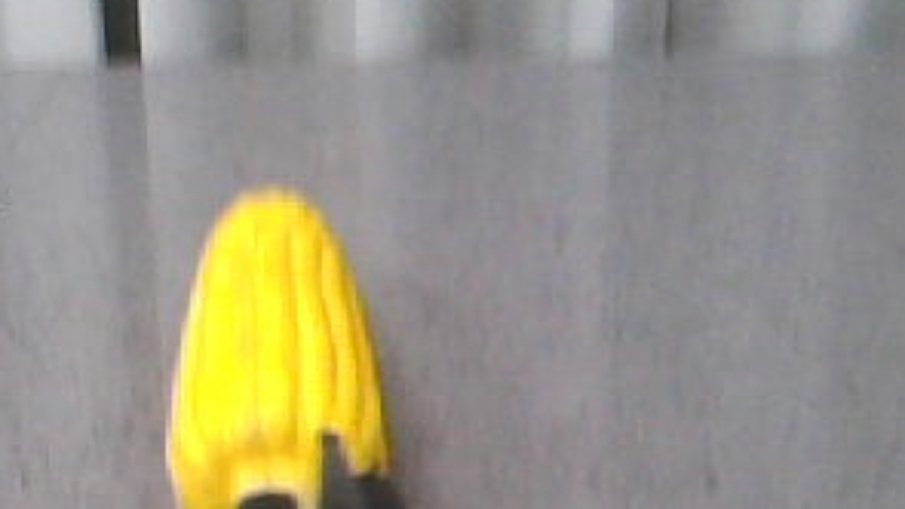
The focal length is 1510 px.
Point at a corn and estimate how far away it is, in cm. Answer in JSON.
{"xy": [280, 351], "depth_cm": 35.3}
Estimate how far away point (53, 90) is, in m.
0.73
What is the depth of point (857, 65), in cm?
75.0
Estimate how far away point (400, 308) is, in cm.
48.4
